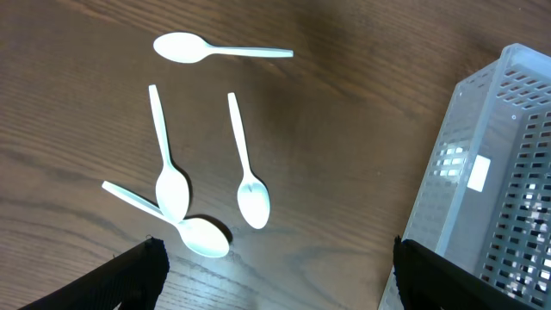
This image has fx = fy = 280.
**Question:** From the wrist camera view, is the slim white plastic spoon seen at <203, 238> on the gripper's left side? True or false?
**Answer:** true

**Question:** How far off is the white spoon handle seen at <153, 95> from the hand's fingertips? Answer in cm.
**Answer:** About 30.9 centimeters.

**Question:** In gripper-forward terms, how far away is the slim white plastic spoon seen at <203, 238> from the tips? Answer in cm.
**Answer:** 18.1 centimeters in the pointing direction.

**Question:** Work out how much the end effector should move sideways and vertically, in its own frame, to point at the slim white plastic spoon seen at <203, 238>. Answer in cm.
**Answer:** Move 8.8 centimeters to the left and 16.0 centimeters down.

